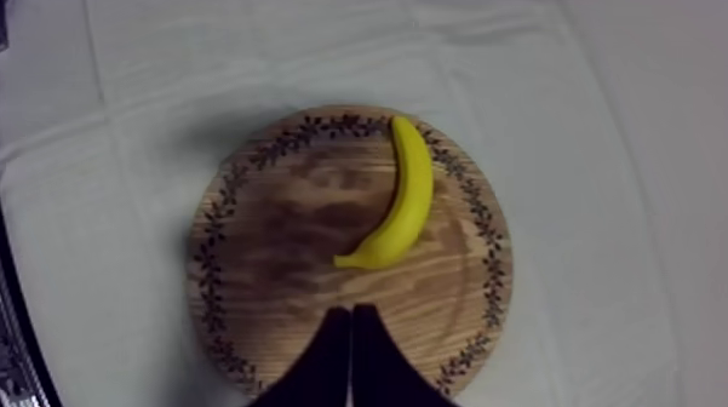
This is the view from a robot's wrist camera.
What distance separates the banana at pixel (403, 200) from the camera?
0.414 m or so.
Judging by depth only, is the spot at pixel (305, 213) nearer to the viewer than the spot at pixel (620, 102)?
yes
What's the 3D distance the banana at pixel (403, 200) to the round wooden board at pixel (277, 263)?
About 0.125 m.
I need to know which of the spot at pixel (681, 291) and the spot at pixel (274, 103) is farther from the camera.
Probably the spot at pixel (681, 291).
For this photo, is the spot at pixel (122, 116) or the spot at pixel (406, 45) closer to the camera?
Closer: the spot at pixel (122, 116)
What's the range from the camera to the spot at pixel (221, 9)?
0.432 m from the camera.
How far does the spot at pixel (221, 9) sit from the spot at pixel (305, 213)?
Approximately 0.226 m.
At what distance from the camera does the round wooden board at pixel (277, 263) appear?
I'd say 0.415 m.
